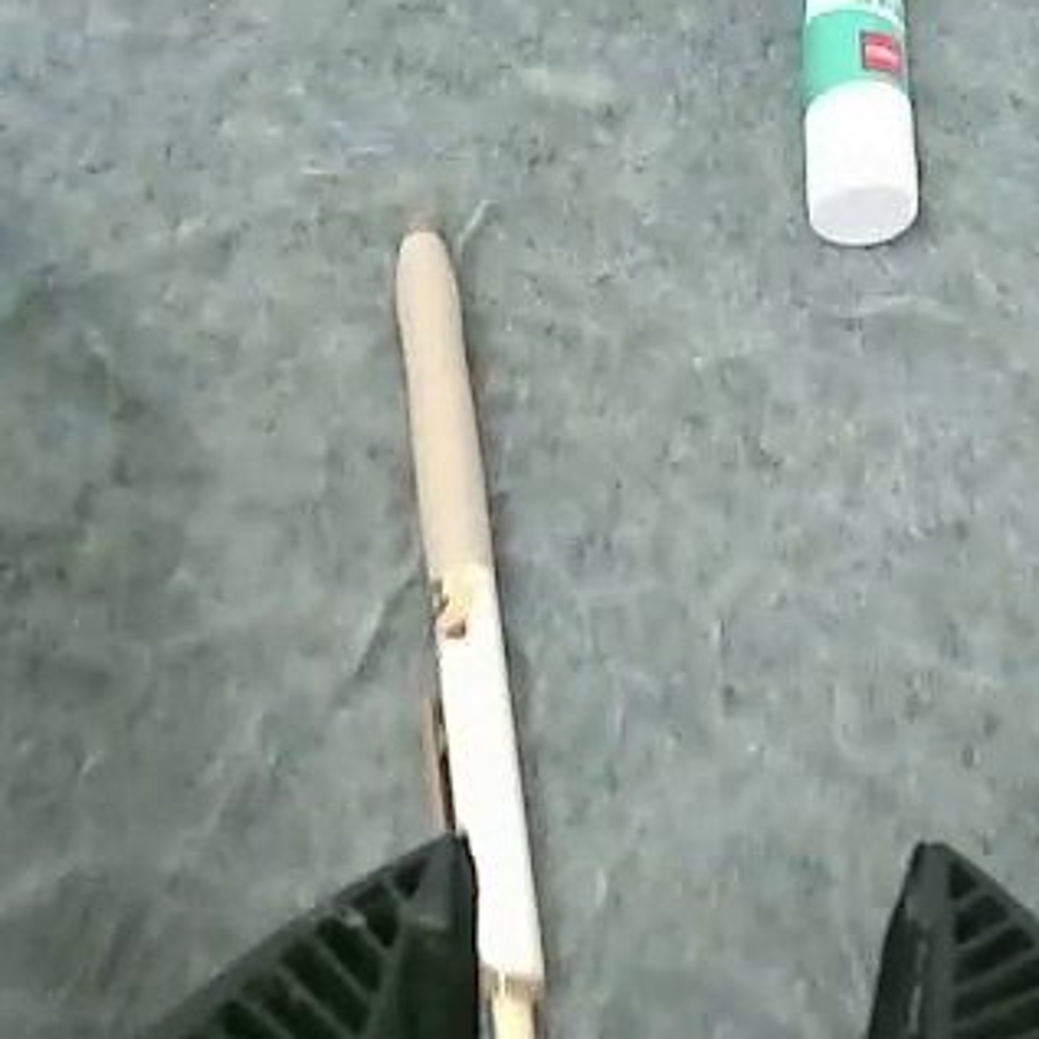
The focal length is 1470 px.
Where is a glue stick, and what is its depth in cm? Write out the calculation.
Position in the image: (857, 70)
Opposite edges: (805, 53), (906, 50)
Span in the image = √((906 − 805)² + (53 − 50)²) = 101 px
Real span ≈ 1.9 cm
Depth = focal length × real span / span in the image = 1470 × 1.9 / 101 = 27.7 cm
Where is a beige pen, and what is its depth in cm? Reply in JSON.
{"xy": [427, 293], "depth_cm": 25.7}
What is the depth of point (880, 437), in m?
0.27
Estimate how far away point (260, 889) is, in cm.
22.5
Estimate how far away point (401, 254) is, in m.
0.26
